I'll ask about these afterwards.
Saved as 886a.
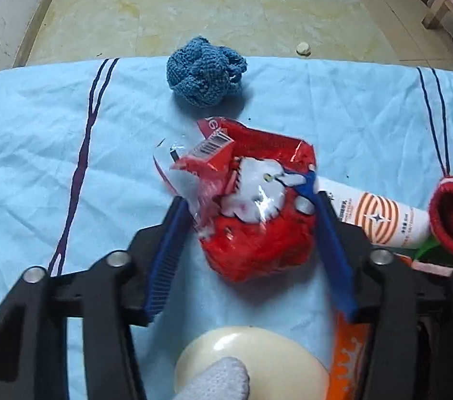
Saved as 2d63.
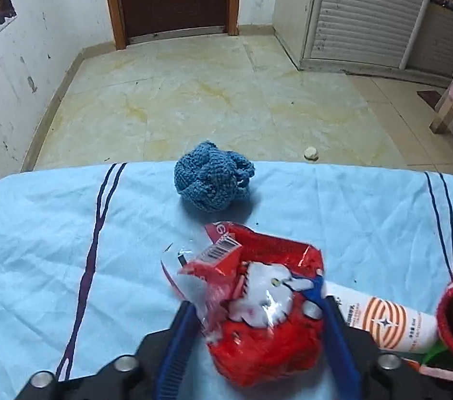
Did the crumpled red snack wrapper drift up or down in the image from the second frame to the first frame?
up
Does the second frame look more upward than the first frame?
yes
